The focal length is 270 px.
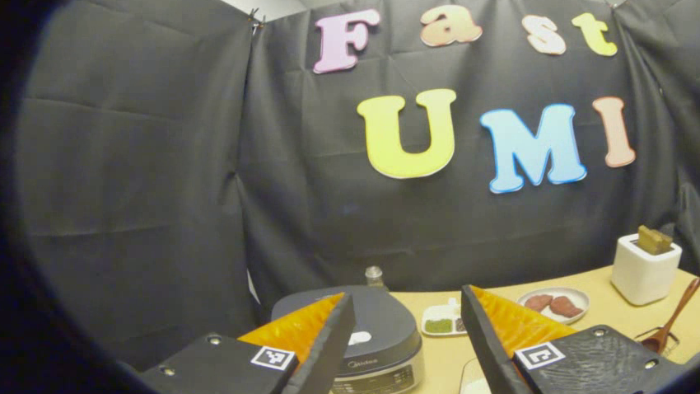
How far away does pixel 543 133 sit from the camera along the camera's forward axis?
69.3cm

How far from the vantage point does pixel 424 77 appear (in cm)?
82.9

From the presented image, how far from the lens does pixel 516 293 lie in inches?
24.22

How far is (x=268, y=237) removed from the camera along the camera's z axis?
1.019 metres

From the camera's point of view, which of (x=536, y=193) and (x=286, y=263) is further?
(x=286, y=263)

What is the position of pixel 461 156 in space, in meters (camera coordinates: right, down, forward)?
(0.367, -0.149, 0.801)

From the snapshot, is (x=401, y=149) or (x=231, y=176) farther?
(x=231, y=176)

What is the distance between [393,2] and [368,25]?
0.198 m

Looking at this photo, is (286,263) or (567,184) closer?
(567,184)

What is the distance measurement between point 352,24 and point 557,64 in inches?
35.35

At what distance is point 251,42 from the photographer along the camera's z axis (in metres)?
1.083

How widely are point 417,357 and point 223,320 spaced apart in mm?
799

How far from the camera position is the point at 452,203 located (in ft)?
2.686

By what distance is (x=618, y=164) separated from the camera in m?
0.581

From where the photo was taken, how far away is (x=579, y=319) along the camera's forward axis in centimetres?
37.6

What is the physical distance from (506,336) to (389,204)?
0.801 metres

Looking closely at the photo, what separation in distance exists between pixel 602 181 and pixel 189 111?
1568 mm

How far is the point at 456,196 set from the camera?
0.813m

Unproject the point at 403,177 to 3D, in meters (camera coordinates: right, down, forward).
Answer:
(0.174, -0.072, 0.851)

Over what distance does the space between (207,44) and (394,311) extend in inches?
49.84

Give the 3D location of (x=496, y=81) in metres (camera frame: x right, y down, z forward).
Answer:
(0.510, -0.464, 0.742)
